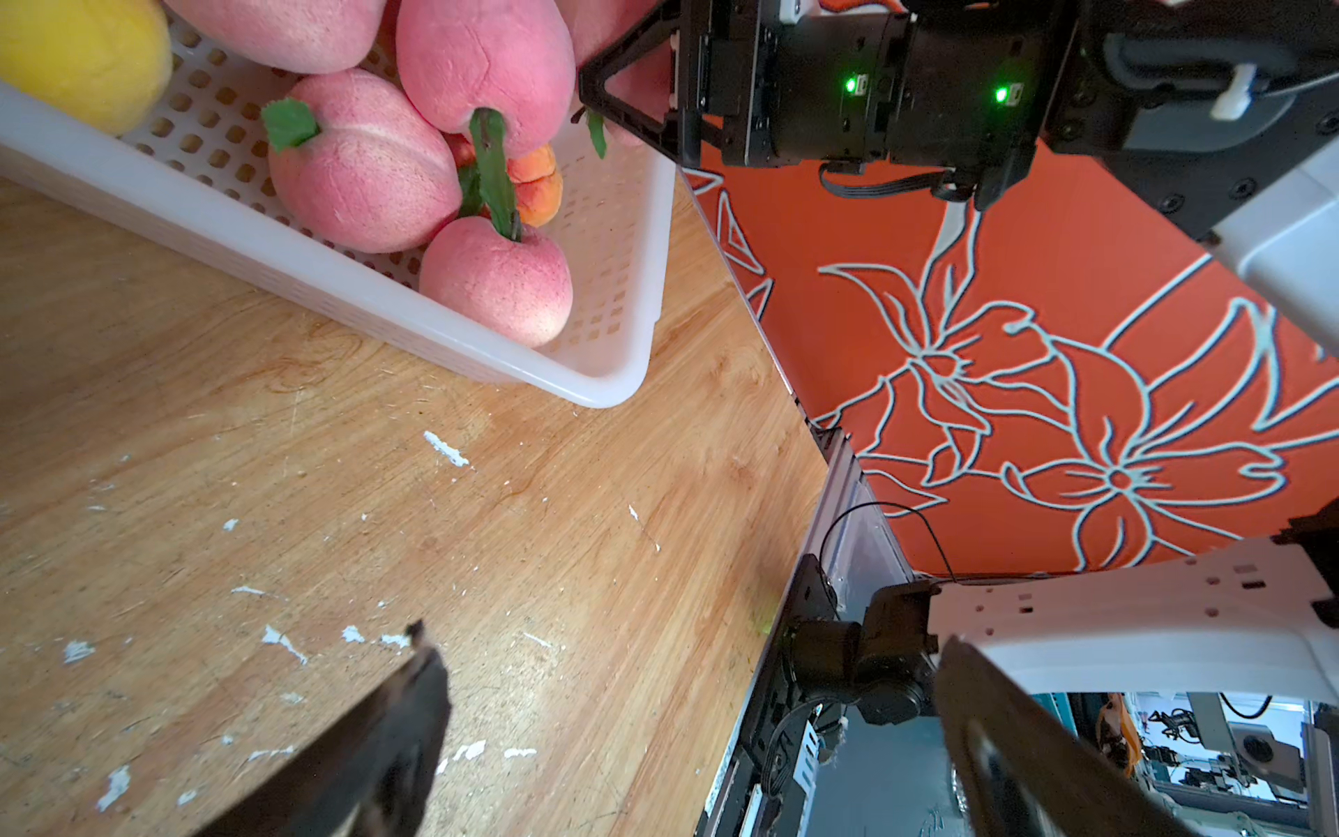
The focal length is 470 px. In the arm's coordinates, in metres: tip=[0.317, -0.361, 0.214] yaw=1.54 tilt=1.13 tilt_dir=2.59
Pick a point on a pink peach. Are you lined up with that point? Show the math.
Pink peach: pixel (481, 54)
Going straight down, the gripper lands at: (374, 653)
Error right in the image ≈ -0.047 m (measured parallel to the ground, though from here the point appears right of the landing spot)
Error up in the image ≈ 0.218 m
Image right, in the arm's axes = (cos(yaw), sin(yaw)) = (cos(1.54), sin(1.54)) = (0.031, 1.000)
Image up, in the arm's axes = (-sin(yaw), cos(yaw)) = (-1.000, 0.031)
Move = error right × image right + error up × image up = -0.047 × (0.031, 1.000) + 0.218 × (-1.000, 0.031) = (-0.219, -0.040) m
New position = tip + move = (0.317, -0.361) + (-0.219, -0.040) = (0.098, -0.401) m
Distance to move = √((-0.219)² + (-0.040)²) = 0.223 m
Lined up (within 0.02 m)? 0.223 ≥ 0.02, so no
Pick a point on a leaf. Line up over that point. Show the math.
Leaf: pixel (290, 120)
Going straight down, the gripper lands at: (374, 653)
Error right in the image ≈ -0.093 m
Error up in the image ≈ 0.176 m
Image right, in the arm's axes = (cos(yaw), sin(yaw)) = (cos(1.54), sin(1.54)) = (0.031, 1.000)
Image up, in the arm's axes = (-sin(yaw), cos(yaw)) = (-1.000, 0.031)
Move = error right × image right + error up × image up = -0.093 × (0.031, 1.000) + 0.176 × (-1.000, 0.031) = (-0.179, -0.088) m
New position = tip + move = (0.317, -0.361) + (-0.179, -0.088) = (0.138, -0.449) m
Distance to move = √((-0.179)² + (-0.088)²) = 0.199 m
Lined up before the move (within 0.02 m)? 0.199 ≥ 0.02, so no
